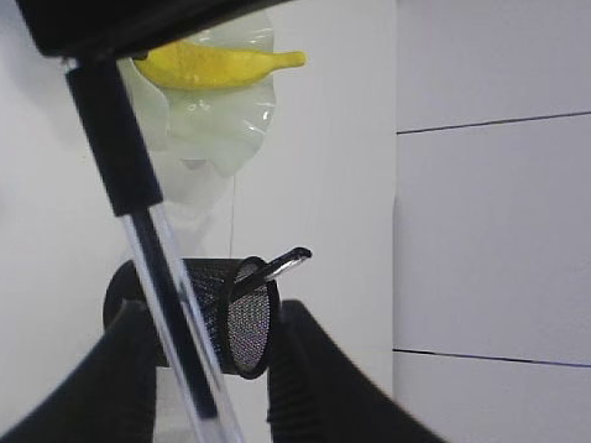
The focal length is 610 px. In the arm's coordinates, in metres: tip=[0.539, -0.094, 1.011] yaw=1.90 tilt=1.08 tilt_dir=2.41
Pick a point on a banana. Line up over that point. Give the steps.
Banana: at (179, 66)
Going straight down, the gripper lands: left of the image
Gap right in the image: about 0.286 m
Gap up in the image: about 0.128 m
Image right, in the arm's axes = (cos(yaw), sin(yaw)) = (cos(1.90), sin(1.90)) = (-0.323, 0.946)
Image up, in the arm's axes = (-sin(yaw), cos(yaw)) = (-0.946, -0.323)
Move = gap right * image right + gap up * image up = 0.286 * (-0.323, 0.946) + 0.128 * (-0.946, -0.323) = (-0.213, 0.229) m
Goal = tip + move = (0.539, -0.094) + (-0.213, 0.229) = (0.326, 0.135) m
Distance to move = sqrt((-0.213)^2 + 0.229^2) = 0.313 m
Lined up before the move (within 0.02 m)? 0.313 >= 0.02, so no
